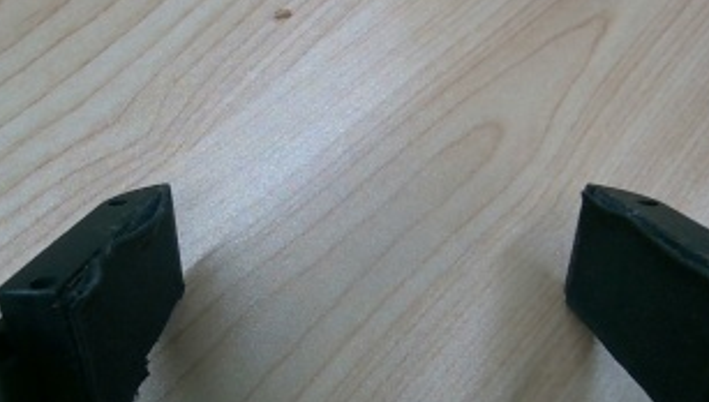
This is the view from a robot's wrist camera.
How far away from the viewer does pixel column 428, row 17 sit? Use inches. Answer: 5.4
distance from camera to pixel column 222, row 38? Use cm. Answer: 13.1
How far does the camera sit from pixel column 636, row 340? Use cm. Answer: 7.0
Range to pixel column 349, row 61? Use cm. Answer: 12.8
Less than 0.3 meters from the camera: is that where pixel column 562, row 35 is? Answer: Yes
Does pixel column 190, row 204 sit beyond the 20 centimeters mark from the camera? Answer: No
